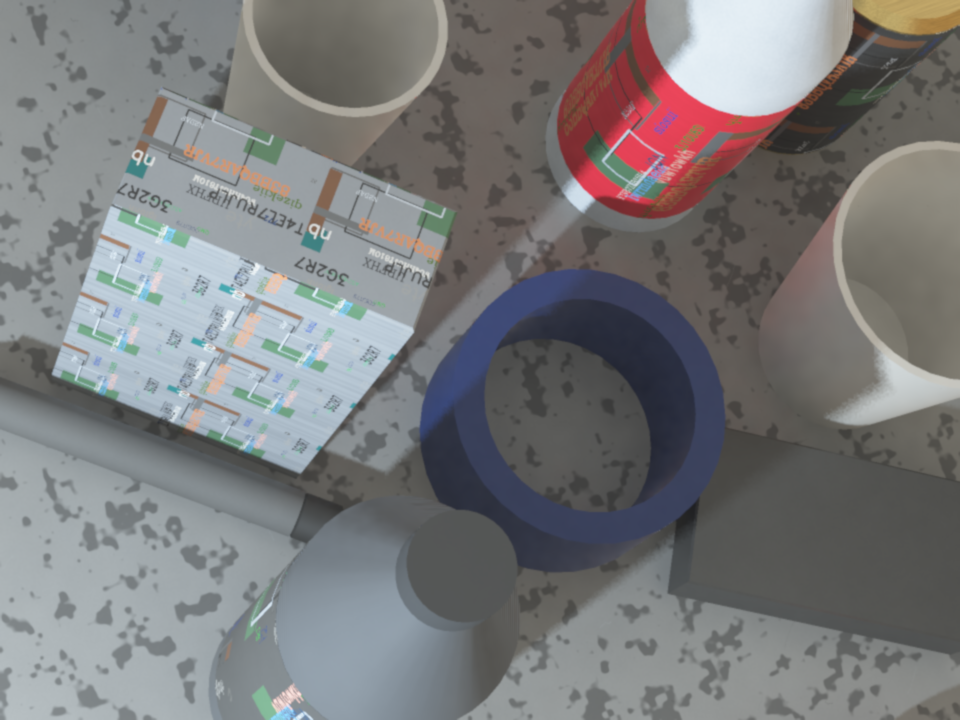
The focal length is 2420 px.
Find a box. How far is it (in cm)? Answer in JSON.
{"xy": [247, 286], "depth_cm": 69.3}
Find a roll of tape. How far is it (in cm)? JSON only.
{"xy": [642, 360], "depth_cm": 87.0}
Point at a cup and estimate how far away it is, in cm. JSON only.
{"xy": [333, 68], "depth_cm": 86.4}
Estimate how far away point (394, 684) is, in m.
0.667
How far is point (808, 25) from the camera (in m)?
0.765
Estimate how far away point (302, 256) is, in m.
0.681
